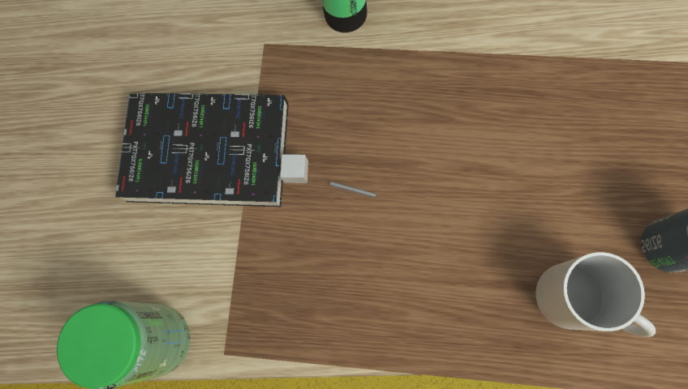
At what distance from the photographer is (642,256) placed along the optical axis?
2.217 ft

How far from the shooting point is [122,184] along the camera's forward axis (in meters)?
0.716

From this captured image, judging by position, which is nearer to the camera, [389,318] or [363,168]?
[389,318]

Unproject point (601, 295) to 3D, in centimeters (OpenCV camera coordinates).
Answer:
(30.8, 12.1, 66.6)

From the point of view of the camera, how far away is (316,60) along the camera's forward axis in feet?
2.515

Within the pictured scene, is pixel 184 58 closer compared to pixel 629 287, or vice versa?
pixel 629 287

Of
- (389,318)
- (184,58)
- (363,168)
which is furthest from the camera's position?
(184,58)

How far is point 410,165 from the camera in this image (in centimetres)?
72.3

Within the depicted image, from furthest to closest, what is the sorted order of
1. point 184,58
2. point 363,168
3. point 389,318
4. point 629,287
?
point 184,58, point 363,168, point 389,318, point 629,287

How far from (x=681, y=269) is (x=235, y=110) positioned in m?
0.566

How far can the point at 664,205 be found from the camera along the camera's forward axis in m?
0.687

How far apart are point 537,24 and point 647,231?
0.999ft

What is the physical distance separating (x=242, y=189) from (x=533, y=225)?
36.6 centimetres

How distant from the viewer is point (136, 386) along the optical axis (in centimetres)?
136.9

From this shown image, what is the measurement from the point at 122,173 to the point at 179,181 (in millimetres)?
78

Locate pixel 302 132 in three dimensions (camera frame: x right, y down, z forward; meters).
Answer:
(-0.056, -0.083, 0.745)

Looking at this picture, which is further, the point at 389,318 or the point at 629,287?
the point at 389,318

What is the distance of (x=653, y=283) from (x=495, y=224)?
196 mm

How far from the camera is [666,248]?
0.617m

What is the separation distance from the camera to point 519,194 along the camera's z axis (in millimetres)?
704

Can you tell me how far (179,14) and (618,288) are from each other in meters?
0.675

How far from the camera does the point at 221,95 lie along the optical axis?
2.403 feet

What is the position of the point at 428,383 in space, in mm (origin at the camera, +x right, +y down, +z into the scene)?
(200, 447, 1317)
